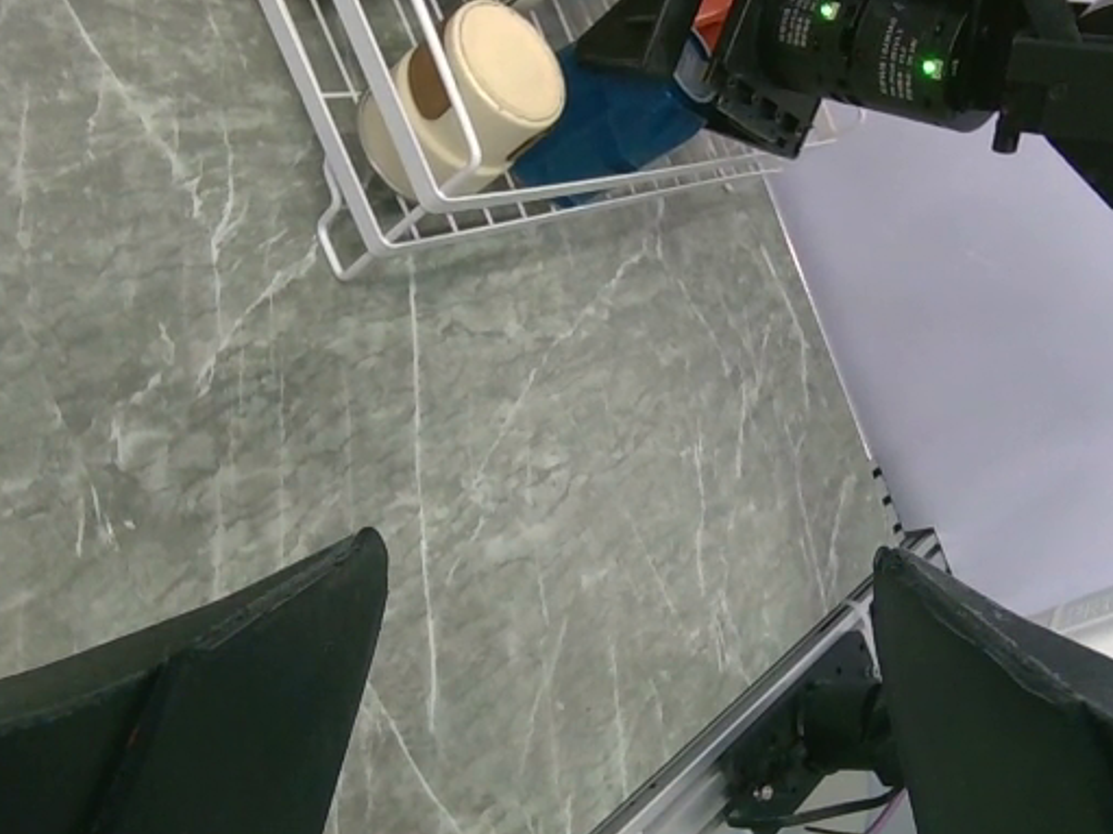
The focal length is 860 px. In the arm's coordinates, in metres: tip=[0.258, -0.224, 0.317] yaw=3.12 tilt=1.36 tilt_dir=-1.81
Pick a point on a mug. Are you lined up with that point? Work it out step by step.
Mug: at (506, 70)
Going straight down, the gripper lands at: (138, 690)
Gap right in the picture ~ 0.057 m
Gap up in the picture ~ 0.277 m
Picture right, in the arm's axes = (cos(yaw), sin(yaw)) = (cos(3.12), sin(3.12)) = (-1.000, 0.022)
Picture up, in the arm's axes = (-sin(yaw), cos(yaw)) = (-0.022, -1.000)
Move = gap right * picture right + gap up * picture up = 0.057 * (-1.000, 0.022) + 0.277 * (-0.022, -1.000) = (-0.063, -0.276) m
New position = tip + move = (0.258, -0.224) + (-0.063, -0.276) = (0.195, -0.500) m
Length of the move = sqrt((-0.063)**2 + (-0.276)**2) = 0.283 m
Lined up (within 0.02 m)? 0.283 >= 0.02, so no
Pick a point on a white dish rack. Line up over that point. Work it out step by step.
White dish rack: at (362, 38)
Going straight down, the gripper lands at: (138, 690)
Gap right in the picture ~ 0.002 m
Gap up in the picture ~ 0.285 m
Picture right, in the arm's axes = (cos(yaw), sin(yaw)) = (cos(3.12), sin(3.12)) = (-1.000, 0.022)
Picture up, in the arm's axes = (-sin(yaw), cos(yaw)) = (-0.022, -1.000)
Move = gap right * picture right + gap up * picture up = 0.002 * (-1.000, 0.022) + 0.285 * (-0.022, -1.000) = (-0.008, -0.285) m
New position = tip + move = (0.258, -0.224) + (-0.008, -0.285) = (0.250, -0.509) m
Length of the move = sqrt((-0.008)**2 + (-0.285)**2) = 0.285 m
Lined up already (within 0.02 m)? 0.285 >= 0.02, so no
